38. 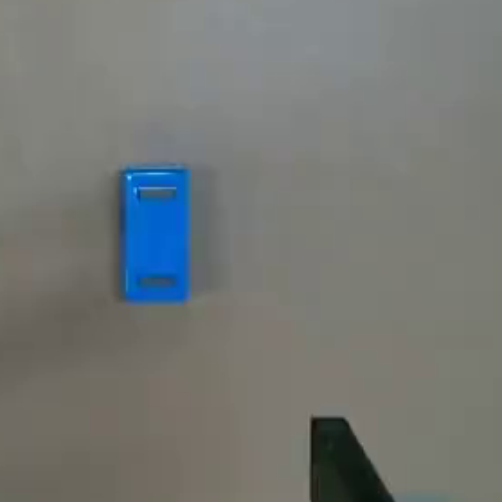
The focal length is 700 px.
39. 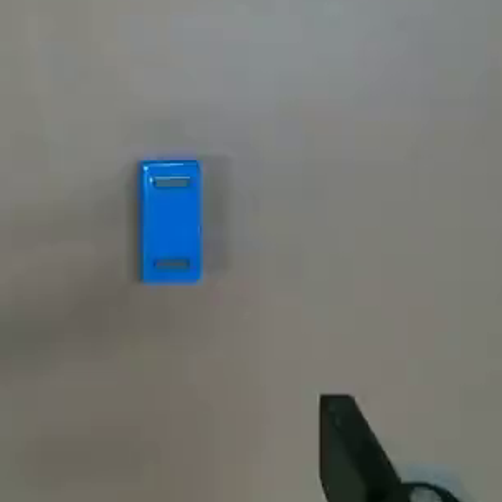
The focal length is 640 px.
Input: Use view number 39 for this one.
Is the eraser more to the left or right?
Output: left
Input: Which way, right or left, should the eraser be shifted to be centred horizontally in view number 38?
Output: right
